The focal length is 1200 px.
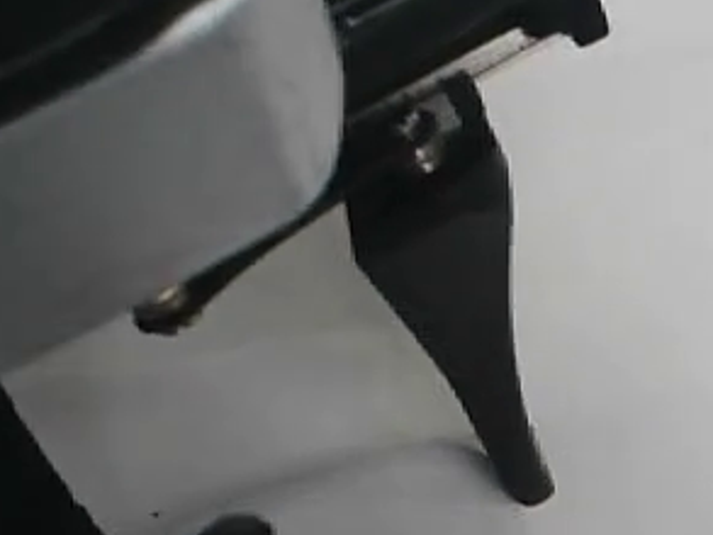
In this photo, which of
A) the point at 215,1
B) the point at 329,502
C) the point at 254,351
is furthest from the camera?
the point at 254,351

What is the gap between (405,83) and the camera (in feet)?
0.508

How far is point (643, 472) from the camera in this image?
0.230m

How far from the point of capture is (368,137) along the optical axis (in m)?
0.156

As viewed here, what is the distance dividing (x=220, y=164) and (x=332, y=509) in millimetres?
139

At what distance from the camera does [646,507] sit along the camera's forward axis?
22.6cm

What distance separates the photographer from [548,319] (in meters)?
0.250

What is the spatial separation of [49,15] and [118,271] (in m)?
0.022

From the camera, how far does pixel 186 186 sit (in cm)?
9.3

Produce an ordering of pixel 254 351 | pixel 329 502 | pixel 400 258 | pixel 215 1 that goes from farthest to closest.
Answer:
pixel 254 351, pixel 329 502, pixel 400 258, pixel 215 1

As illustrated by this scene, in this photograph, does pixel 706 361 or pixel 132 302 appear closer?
pixel 132 302

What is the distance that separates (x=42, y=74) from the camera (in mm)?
84

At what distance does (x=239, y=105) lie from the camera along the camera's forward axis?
89 mm

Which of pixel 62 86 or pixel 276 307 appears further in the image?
pixel 276 307

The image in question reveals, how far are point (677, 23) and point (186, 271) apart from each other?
20.9 cm

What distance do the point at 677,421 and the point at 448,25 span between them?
11.5 centimetres

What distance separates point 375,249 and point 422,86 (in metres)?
0.022

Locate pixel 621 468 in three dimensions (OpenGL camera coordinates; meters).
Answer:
(0.052, -0.040, -0.231)

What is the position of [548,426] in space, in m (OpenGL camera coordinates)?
(0.039, -0.032, -0.238)

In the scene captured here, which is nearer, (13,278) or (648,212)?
(13,278)

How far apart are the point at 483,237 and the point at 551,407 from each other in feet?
0.286

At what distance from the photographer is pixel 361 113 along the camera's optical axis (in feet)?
0.509

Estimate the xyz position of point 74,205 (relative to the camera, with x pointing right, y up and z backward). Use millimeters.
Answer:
(-21, 4, -91)
